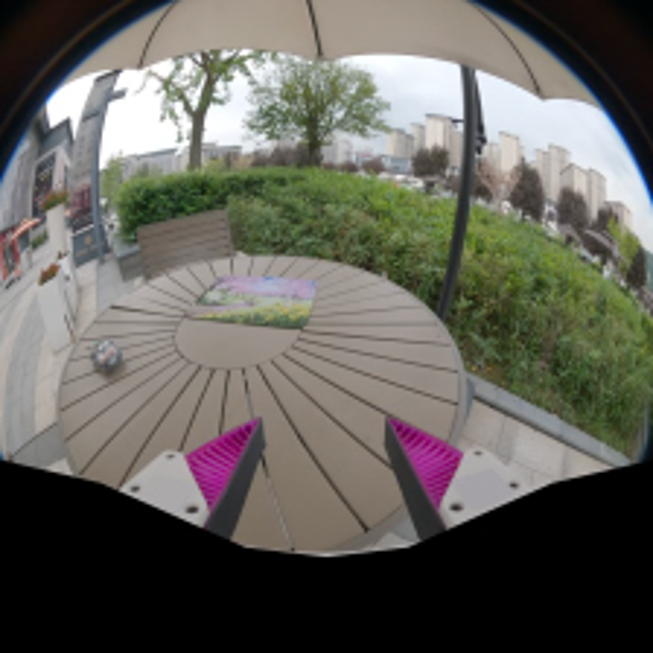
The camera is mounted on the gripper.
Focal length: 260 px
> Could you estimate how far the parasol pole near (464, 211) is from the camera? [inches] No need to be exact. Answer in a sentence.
From the lens, the parasol pole near (464, 211) is about 31 in away.
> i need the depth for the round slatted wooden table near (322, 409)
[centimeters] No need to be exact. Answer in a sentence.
Relative to the camera, the round slatted wooden table near (322, 409) sits at a depth of 32 cm.
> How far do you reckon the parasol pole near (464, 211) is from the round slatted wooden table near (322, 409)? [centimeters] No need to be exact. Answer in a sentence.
The distance of the parasol pole near (464, 211) from the round slatted wooden table near (322, 409) is about 88 cm.
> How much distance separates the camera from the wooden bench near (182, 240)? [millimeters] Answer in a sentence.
The wooden bench near (182, 240) is at a depth of 1064 mm.
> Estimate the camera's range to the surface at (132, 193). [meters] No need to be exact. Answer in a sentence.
The range from the camera to the surface at (132, 193) is 2.25 m.
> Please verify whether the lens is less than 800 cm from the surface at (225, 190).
Yes
